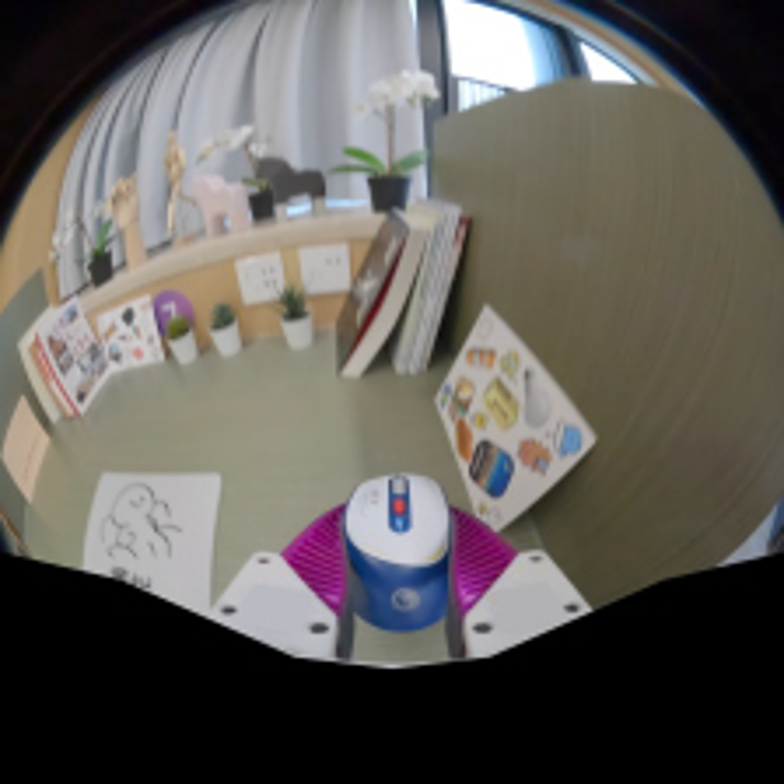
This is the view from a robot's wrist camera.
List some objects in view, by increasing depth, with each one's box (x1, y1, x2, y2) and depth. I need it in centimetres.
1. book: [434, 304, 595, 528]; 26.5 cm
2. book: [340, 214, 434, 378]; 37.4 cm
3. book: [336, 210, 410, 371]; 39.4 cm
4. book: [392, 200, 462, 374]; 43.4 cm
5. book: [410, 217, 469, 374]; 45.9 cm
6. purple round object: [154, 290, 196, 336]; 47.6 cm
7. small potted succulent: [164, 315, 200, 364]; 48.2 cm
8. small potted succulent: [276, 287, 312, 350]; 49.0 cm
9. white wall socket: [234, 252, 284, 304]; 49.0 cm
10. small potted succulent: [210, 304, 242, 357]; 50.2 cm
11. white wall socket: [298, 245, 350, 294]; 50.4 cm

